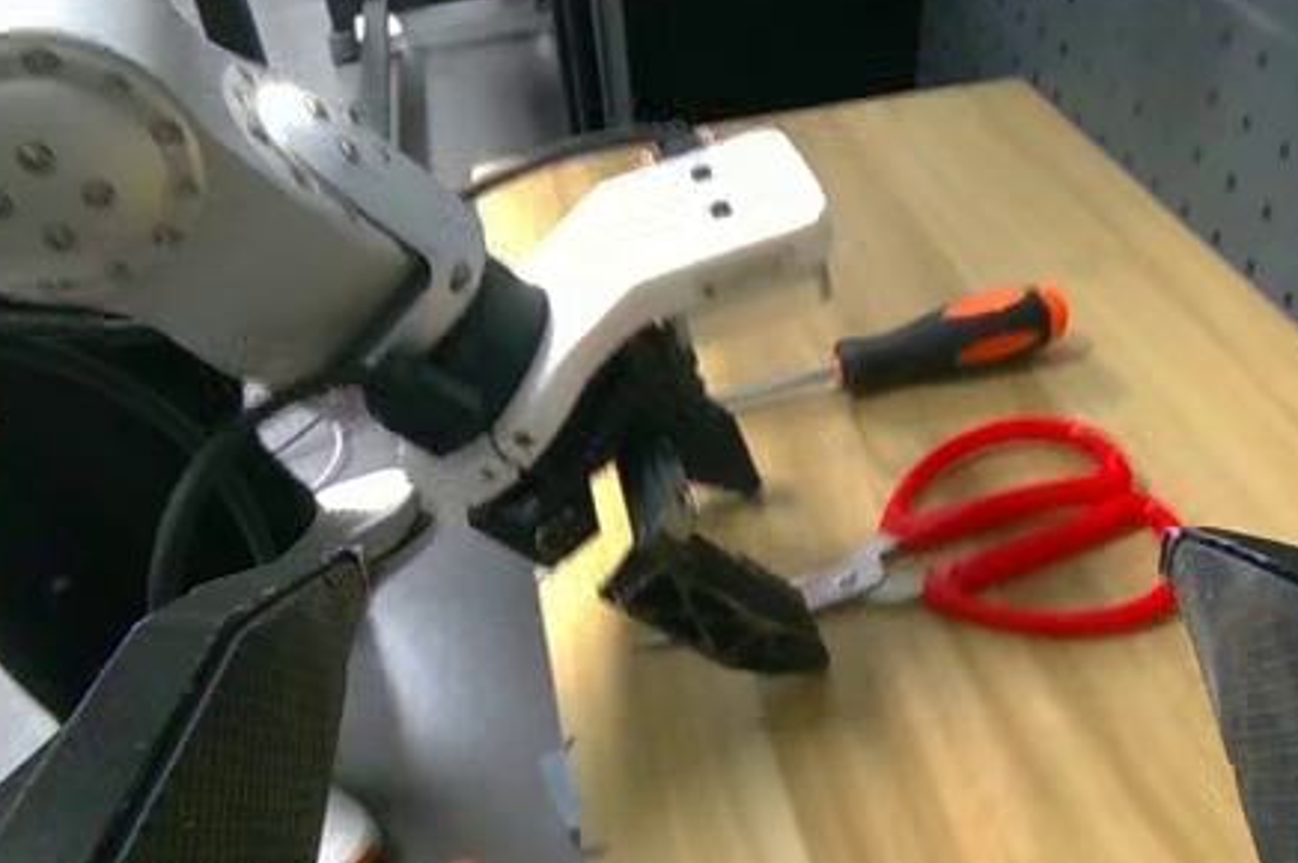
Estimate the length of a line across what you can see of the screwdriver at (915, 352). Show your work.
Real size ≈ 12.2 cm
Edge pixels: (749, 407), (1066, 303)
Size in the image = sqrt((1066 - 749)^2 + (407 - 303)^2) = 334 px
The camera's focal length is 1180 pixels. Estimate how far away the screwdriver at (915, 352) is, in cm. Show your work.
Distance = focal length * real size / size in the image = 1180 * 12.2 / 334 = 43.1 cm
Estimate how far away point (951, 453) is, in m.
0.394
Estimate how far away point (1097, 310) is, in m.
0.450
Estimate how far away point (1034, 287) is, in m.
0.426
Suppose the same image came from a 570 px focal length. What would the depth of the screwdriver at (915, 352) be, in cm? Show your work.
Distance = focal length * real size / size in the image = 570 * 12.2 / 334 = 20.8 cm
